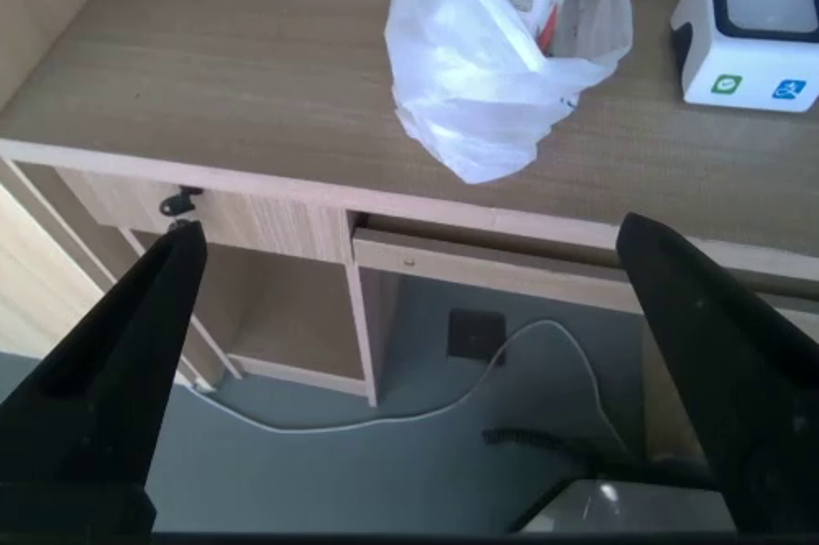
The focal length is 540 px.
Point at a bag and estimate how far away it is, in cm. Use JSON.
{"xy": [491, 69], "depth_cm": 31.9}
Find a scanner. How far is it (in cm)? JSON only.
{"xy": [762, 28], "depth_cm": 40.0}
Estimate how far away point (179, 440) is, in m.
1.023
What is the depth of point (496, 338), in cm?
107.5
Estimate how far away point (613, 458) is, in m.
0.959
